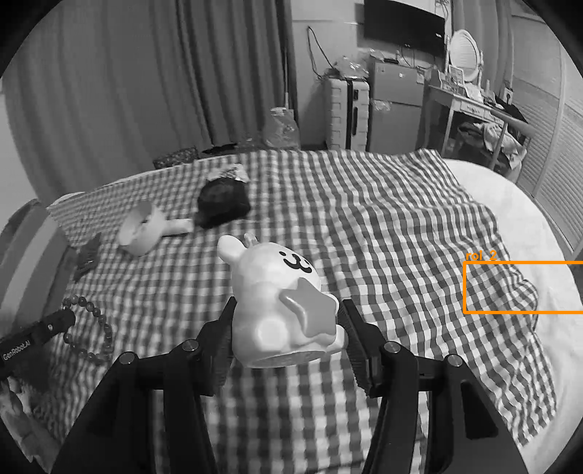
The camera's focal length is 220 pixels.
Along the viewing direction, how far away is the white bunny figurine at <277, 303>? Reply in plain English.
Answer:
Close to 79 millimeters.
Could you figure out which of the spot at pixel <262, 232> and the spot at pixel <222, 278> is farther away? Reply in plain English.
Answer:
That's the spot at pixel <262, 232>.
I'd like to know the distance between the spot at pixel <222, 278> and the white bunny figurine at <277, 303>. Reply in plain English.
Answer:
171 millimeters
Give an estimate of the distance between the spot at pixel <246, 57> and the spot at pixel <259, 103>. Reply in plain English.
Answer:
About 449 millimeters.
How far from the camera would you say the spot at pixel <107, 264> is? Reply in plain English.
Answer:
About 259 millimeters from the camera.
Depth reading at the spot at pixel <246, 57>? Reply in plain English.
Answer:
It's roughly 1315 millimeters from the lens.
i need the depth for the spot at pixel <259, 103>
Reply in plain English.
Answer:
Close to 1620 millimeters.
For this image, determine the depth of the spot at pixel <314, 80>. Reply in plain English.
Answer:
It's 1425 millimeters away.
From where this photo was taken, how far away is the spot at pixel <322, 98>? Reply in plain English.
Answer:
Roughly 1527 millimeters from the viewpoint.
